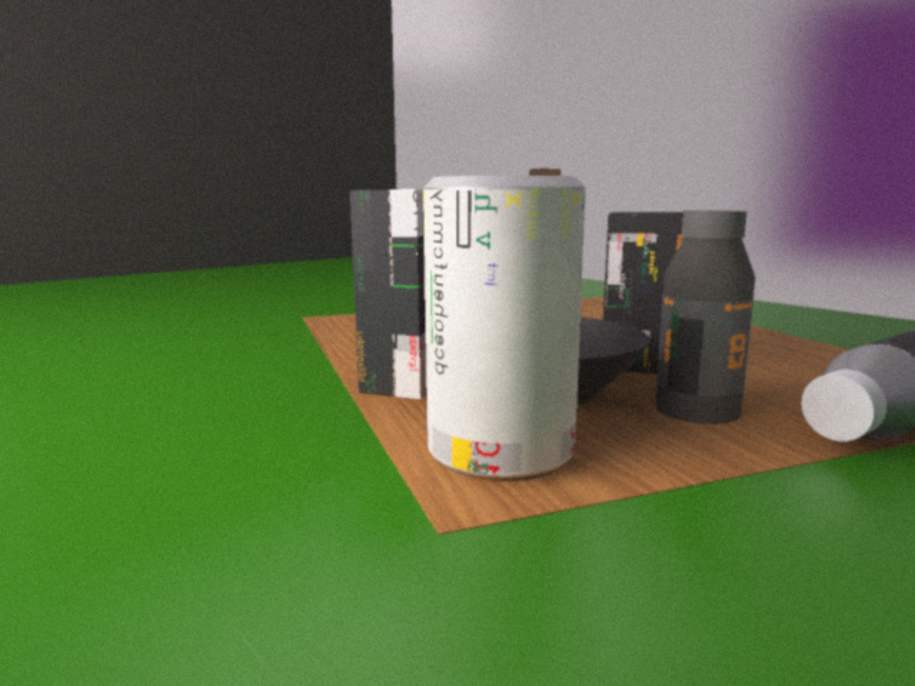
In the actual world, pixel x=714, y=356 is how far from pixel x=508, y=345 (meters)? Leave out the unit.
0.13
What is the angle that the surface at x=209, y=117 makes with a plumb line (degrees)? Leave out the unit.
0
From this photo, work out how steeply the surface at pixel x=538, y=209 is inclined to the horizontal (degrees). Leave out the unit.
90
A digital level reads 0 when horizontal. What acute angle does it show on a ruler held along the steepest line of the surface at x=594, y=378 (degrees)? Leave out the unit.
50
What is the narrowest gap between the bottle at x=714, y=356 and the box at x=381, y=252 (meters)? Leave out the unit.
0.13
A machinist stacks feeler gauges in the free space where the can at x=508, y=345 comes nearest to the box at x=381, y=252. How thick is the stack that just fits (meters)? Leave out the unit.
0.05
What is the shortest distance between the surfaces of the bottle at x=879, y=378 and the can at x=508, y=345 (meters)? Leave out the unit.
0.11
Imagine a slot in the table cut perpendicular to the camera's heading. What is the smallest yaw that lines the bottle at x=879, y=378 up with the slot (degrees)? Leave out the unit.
36
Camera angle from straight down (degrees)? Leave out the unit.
76
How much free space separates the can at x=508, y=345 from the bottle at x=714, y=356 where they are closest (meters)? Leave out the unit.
0.07
